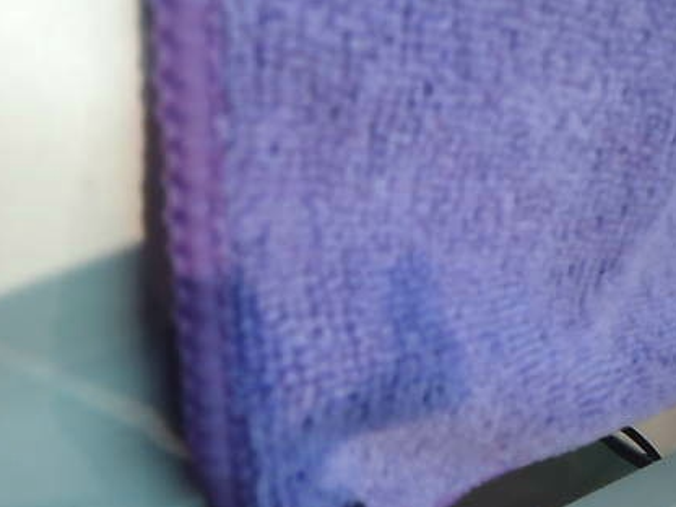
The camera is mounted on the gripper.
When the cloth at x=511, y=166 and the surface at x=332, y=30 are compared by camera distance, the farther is the cloth at x=511, y=166.
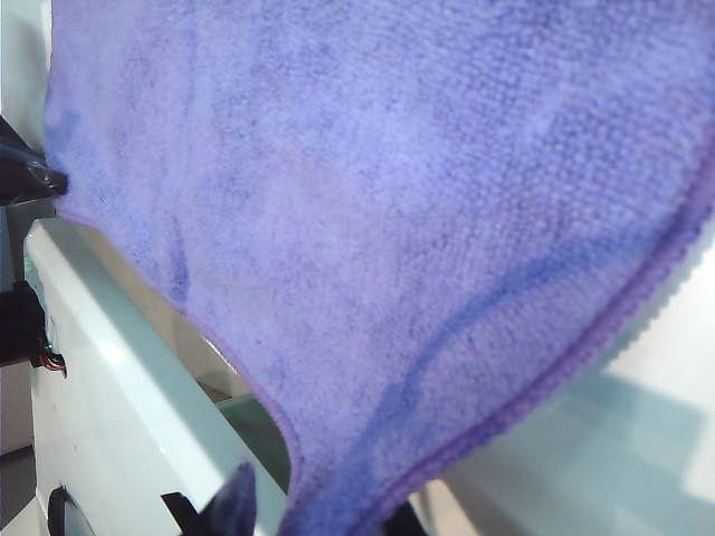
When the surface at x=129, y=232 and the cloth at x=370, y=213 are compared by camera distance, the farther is the surface at x=129, y=232.
